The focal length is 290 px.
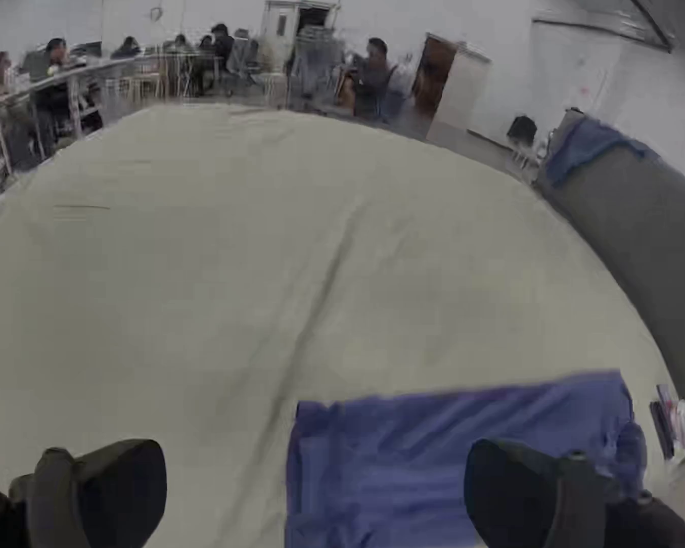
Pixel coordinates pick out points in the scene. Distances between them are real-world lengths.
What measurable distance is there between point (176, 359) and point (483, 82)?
8106 millimetres

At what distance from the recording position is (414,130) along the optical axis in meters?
4.505

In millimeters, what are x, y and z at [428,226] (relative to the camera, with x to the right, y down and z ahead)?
(182, -102, 588)

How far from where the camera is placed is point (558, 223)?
0.968 meters

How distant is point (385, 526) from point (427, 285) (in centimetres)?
33.3

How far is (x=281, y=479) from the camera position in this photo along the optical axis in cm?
19.7

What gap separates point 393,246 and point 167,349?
1.242ft

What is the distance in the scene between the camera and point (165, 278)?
0.327 meters

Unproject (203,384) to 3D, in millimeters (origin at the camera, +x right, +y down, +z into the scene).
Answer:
(-134, 106, 243)

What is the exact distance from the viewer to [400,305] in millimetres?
389

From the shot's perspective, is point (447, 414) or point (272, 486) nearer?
point (272, 486)

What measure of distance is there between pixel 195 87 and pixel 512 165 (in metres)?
6.170

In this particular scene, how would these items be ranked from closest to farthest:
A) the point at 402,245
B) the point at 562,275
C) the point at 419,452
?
1. the point at 419,452
2. the point at 402,245
3. the point at 562,275

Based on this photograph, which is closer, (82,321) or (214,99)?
(82,321)

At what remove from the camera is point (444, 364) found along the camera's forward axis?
1.083 ft

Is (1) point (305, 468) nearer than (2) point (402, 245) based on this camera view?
Yes

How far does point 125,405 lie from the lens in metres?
0.201

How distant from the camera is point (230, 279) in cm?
35.3

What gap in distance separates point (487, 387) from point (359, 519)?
8.83 inches

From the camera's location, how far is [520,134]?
17.903 ft

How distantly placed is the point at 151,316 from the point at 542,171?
1.697 meters

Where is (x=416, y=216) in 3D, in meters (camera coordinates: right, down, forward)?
(0.160, -0.125, 0.605)

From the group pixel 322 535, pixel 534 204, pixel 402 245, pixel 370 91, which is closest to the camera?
pixel 322 535
